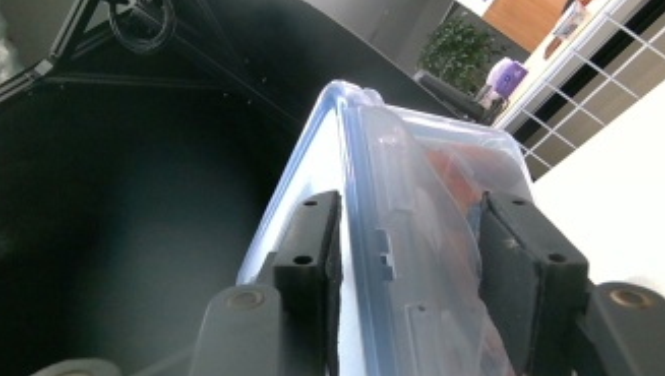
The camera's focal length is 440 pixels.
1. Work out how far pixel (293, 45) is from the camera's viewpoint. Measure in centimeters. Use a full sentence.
The distance between the lens and pixel (293, 45) is 147.3 centimeters.
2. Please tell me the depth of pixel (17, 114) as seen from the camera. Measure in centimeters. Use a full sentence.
Pixel (17, 114) appears at a camera distance of 139.6 centimeters.
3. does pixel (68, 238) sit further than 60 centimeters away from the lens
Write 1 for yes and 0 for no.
1
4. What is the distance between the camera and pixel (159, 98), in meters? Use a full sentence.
Pixel (159, 98) sits 1.542 meters from the camera.
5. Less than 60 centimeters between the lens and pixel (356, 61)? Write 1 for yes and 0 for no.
0
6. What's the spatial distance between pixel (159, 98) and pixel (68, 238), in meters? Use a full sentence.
Pixel (159, 98) and pixel (68, 238) are 0.528 meters apart.
